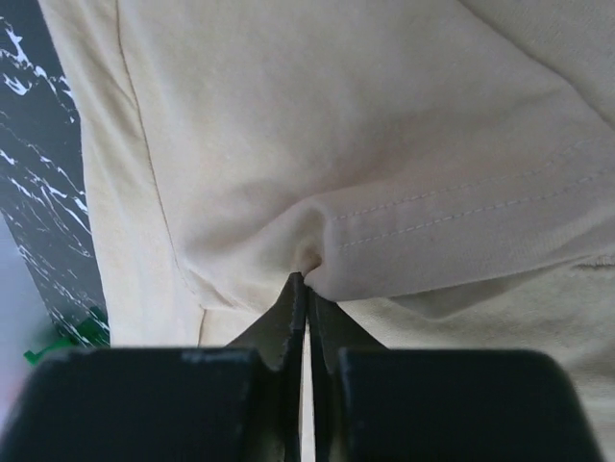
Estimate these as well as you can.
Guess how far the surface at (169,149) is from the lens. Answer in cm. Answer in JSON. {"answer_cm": 16.7}
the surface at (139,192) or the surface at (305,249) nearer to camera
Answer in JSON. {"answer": "surface at (305,249)"}
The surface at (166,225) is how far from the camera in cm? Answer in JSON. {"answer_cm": 20.5}
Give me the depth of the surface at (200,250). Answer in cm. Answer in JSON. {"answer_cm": 19.0}
